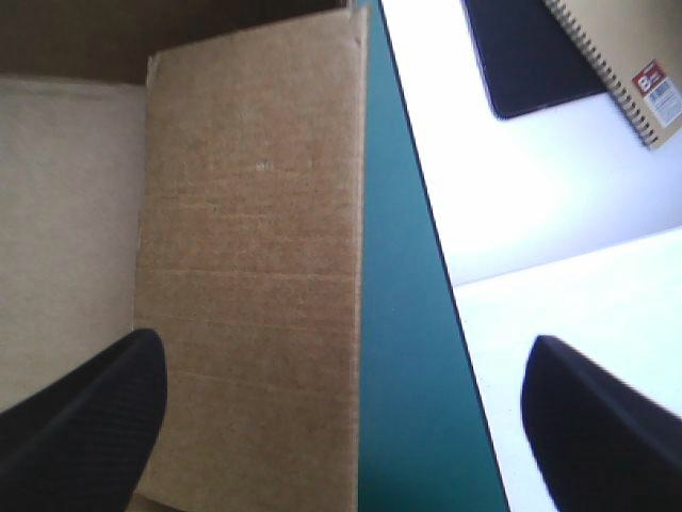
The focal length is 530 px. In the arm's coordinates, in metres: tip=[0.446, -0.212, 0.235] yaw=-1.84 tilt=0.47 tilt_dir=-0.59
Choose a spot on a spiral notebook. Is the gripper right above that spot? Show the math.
Spiral notebook: at (629, 40)
Spot straight below the gripper: (279, 302)
Offset right in the image ≈ 0.274 m
Offset up in the image ≈ 0.219 m
Image right, in the arm's axes = (cos(yaw), sin(yaw)) = (cos(-1.84), sin(-1.84)) = (-0.266, -0.964)
Image up, in the arm's axes = (-sin(yaw), cos(yaw)) = (0.964, -0.266)
Move = offset right × image right + offset up × image up = 0.274 × (-0.266, -0.964) + 0.219 × (0.964, -0.266) = (0.138, -0.322) m
Goal = tip + move = (0.446, -0.212) + (0.138, -0.322) = (0.584, -0.534) m
Distance to move = √(0.138² + (-0.322)²) = 0.350 m
Lined up (within 0.02 m)? 0.350 ≥ 0.02, so no
